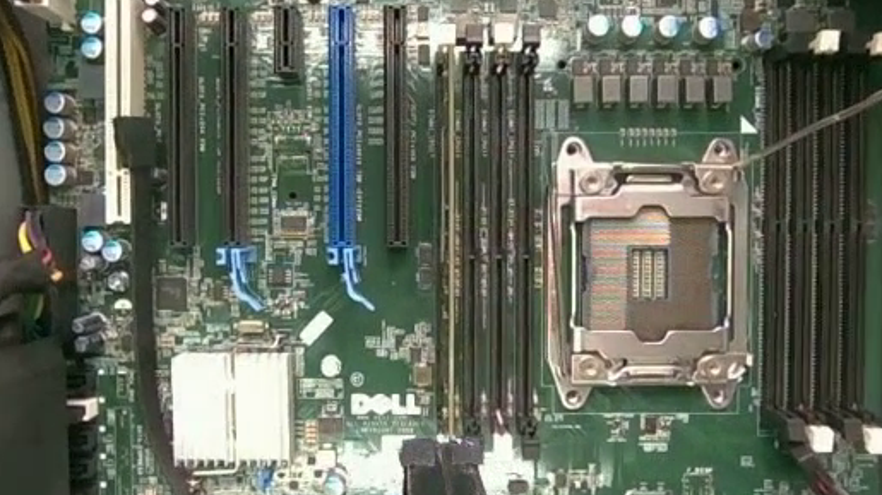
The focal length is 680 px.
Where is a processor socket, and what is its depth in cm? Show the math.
Pixel: (646, 238)
Opposite edges: (648, 165), (648, 384)
Span in the image = 384 - 165 = 219 px
Real span ≈ 8.2 cm
Distance from the camera = focal length · real span / span in the image = 680 · 8.2 / 219 = 25.5 cm
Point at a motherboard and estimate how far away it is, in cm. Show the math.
Pixel: (463, 208)
Opposite edges: (87, 229), (880, 224)
Span in the image = √((880 - 87)² + (229 - 224)²) = 793 px
Real span ≈ 30.3 cm
Distance from the camera = focal length · real span / span in the image = 680 · 30.3 / 793 = 26.0 cm
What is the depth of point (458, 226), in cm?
25.5
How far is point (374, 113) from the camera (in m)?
0.257
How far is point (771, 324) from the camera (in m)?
0.252
